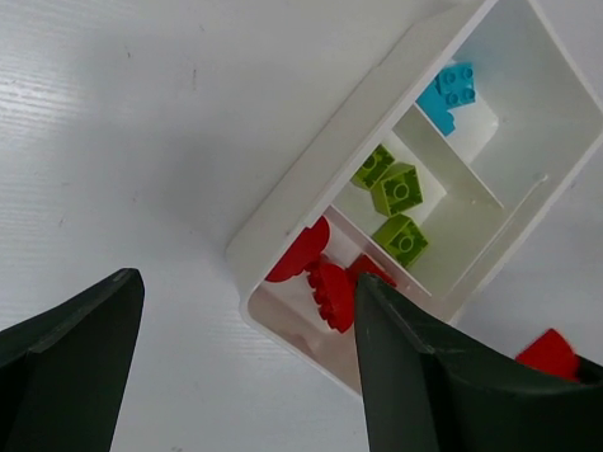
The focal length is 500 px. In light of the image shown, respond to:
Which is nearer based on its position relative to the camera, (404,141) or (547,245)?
(404,141)

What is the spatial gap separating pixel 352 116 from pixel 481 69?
124 millimetres

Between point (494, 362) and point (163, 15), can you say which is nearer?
point (494, 362)

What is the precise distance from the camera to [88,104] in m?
0.32

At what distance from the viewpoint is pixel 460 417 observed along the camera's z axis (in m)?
0.07

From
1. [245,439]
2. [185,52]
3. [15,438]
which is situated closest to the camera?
[15,438]

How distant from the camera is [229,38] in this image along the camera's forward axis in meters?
0.34

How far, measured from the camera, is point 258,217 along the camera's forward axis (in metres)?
0.36

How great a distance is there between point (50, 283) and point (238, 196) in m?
0.15

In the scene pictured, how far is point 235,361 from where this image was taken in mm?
405

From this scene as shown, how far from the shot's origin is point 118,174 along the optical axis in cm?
33.5

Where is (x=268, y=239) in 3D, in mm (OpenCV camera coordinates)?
(-22, 8, 321)

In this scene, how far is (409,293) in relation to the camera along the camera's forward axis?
1.296 feet

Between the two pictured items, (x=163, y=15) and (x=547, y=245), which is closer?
(x=163, y=15)

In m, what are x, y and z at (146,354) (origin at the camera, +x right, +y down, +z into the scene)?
(-0.119, 0.099, 0.374)

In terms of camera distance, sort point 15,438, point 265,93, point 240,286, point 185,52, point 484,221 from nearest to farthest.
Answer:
point 15,438, point 240,286, point 185,52, point 265,93, point 484,221

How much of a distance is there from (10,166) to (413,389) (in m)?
0.31

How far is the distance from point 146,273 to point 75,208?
69 millimetres

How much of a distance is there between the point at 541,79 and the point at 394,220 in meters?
0.15

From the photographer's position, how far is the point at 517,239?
0.36m

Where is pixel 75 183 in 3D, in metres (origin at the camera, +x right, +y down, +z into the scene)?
(-0.153, -0.029, 0.325)

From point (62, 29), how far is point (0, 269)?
0.16 meters

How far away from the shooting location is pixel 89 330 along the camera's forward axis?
10.4 cm
